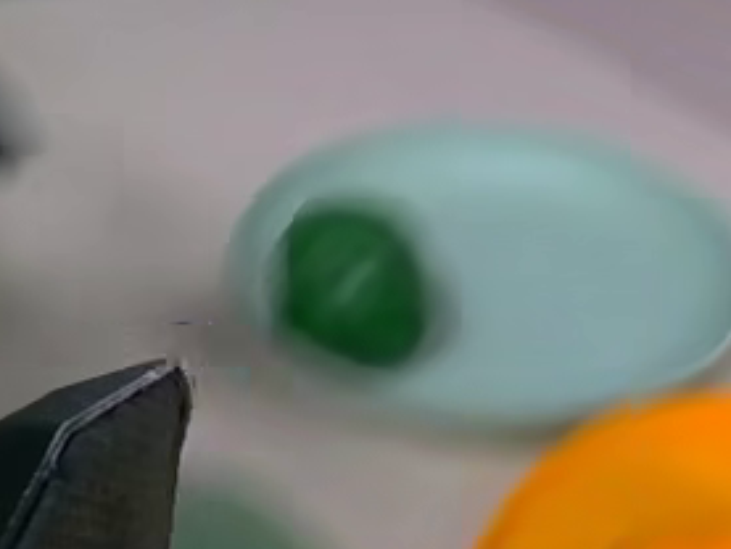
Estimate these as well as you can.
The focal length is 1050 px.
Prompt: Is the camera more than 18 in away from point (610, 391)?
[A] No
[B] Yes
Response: A

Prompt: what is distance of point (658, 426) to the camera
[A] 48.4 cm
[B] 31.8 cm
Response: B

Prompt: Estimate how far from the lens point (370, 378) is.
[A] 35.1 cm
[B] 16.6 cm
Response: A

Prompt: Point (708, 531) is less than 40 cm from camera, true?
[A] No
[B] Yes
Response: B

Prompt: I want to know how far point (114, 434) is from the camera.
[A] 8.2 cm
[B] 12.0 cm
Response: A

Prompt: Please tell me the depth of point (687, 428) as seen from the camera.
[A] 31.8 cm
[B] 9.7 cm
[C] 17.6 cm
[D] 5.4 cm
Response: A

